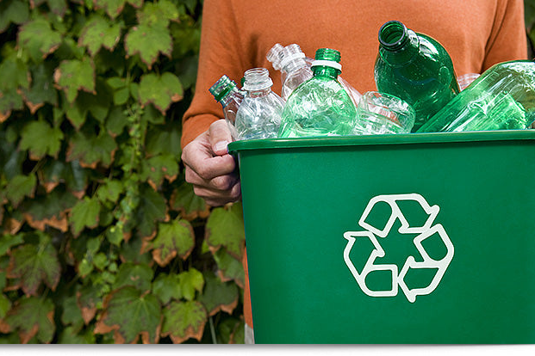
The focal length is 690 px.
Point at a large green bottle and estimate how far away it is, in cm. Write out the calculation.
Location: (414, 70)
Edge pixels: (382, 25), (440, 108)
Span in pixels = sqrt((440 - 382)^2 + (108 - 25)^2) = 101 px
True span: about 12.5 cm
Depth = focal length * true span / span in pixels = 690 * 12.5 / 101 = 85.4 cm
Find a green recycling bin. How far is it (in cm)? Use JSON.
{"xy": [400, 236], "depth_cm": 76.3}
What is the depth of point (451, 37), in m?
1.156
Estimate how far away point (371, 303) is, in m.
0.783
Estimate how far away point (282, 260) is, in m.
0.804
